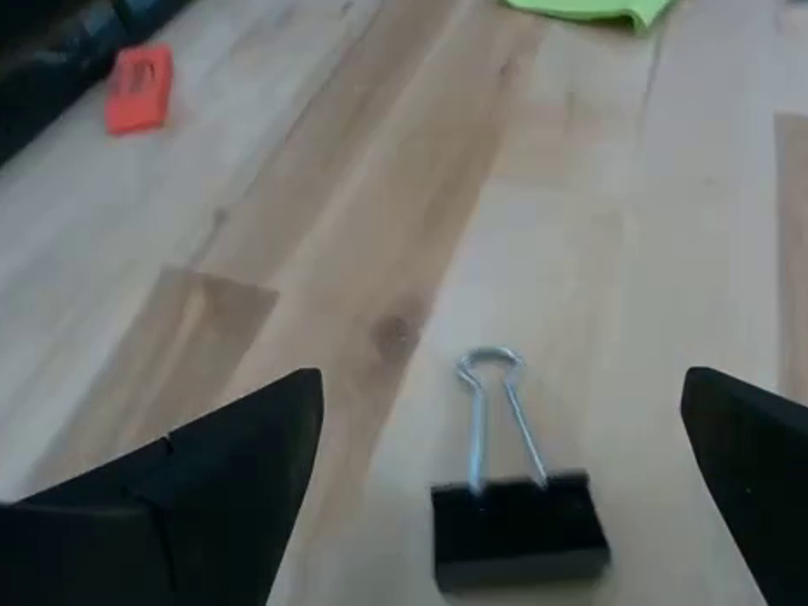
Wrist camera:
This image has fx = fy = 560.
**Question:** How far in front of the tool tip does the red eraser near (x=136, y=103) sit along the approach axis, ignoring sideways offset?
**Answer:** ~13.0 cm

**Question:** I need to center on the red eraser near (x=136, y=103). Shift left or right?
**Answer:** left

